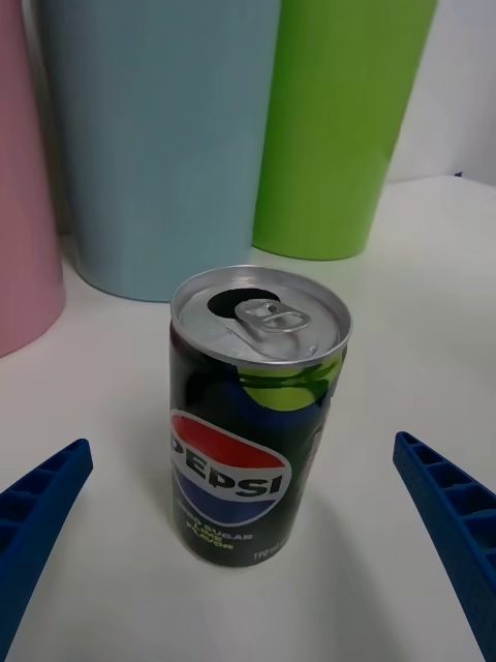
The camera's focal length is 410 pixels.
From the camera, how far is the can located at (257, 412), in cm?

Roughly 10.6 cm.

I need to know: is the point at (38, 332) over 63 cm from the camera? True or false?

False.

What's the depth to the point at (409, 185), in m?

Roughly 0.675 m.

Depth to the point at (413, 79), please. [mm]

Roughly 335 mm.

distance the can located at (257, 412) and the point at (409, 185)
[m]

Roughly 0.684 m.

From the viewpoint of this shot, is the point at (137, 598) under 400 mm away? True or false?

True.

